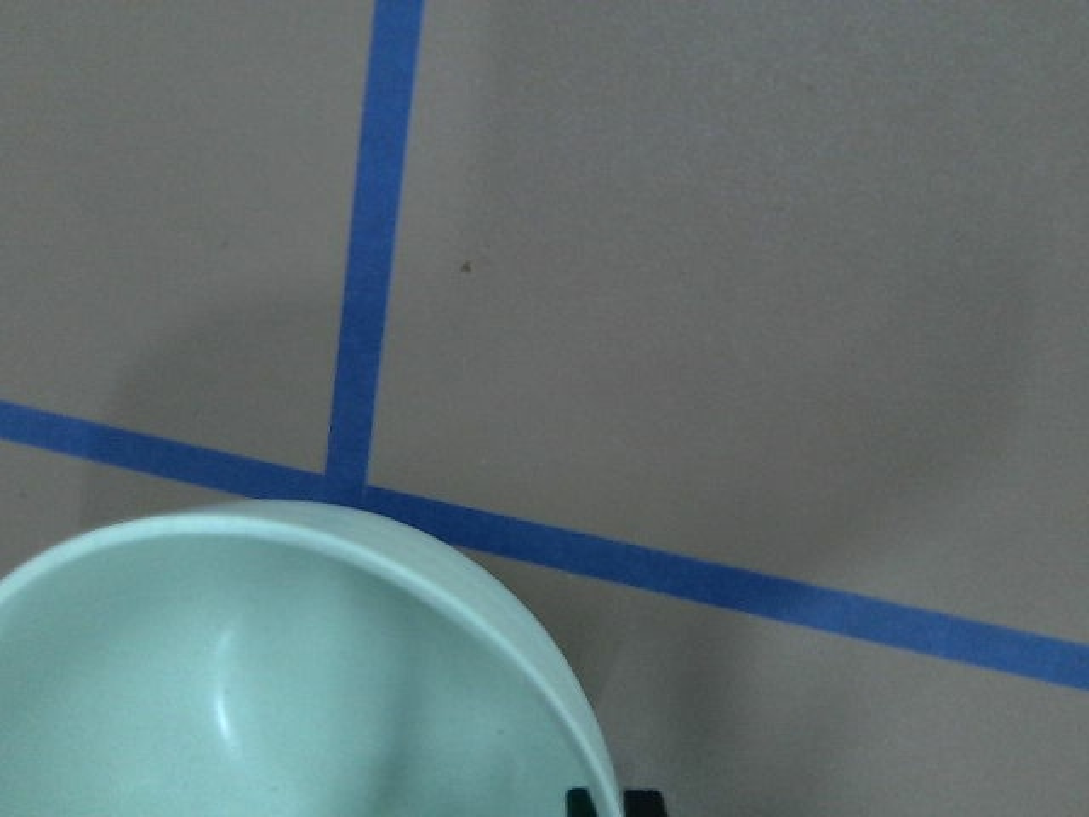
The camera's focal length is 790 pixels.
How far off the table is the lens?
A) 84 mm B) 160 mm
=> B
